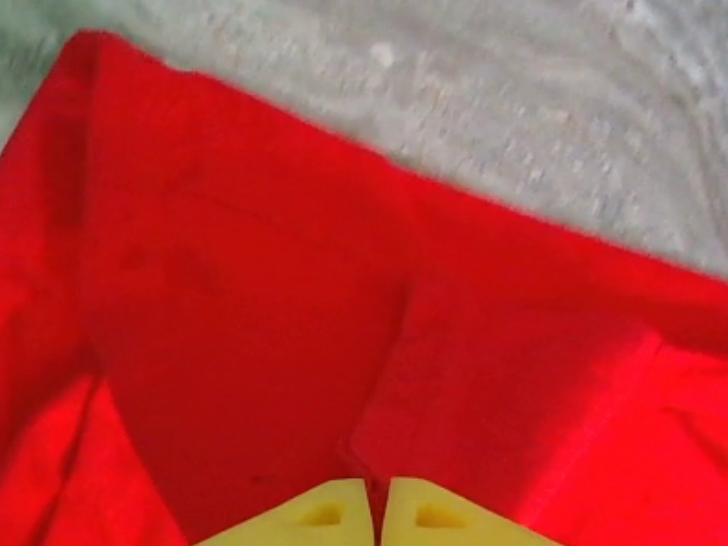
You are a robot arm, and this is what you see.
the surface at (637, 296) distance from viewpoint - 318 millimeters
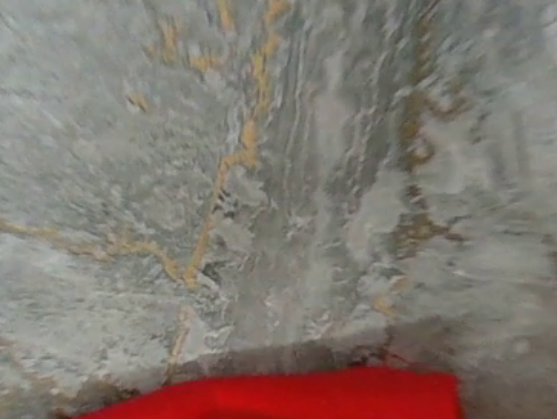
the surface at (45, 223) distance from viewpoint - 119 millimeters
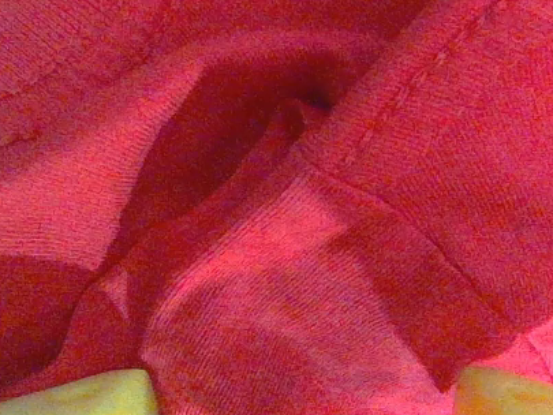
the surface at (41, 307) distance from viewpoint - 87 millimeters
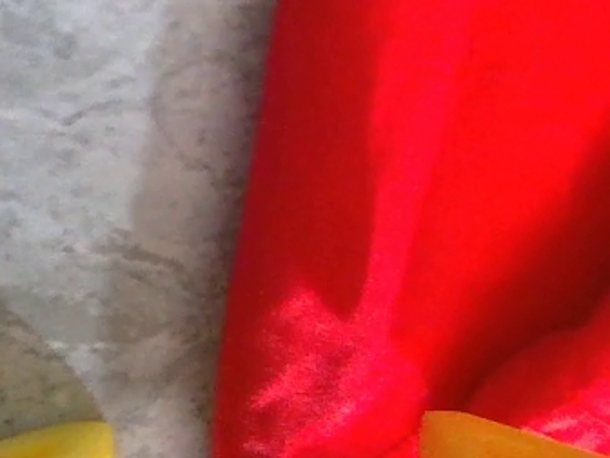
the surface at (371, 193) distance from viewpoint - 83 millimeters
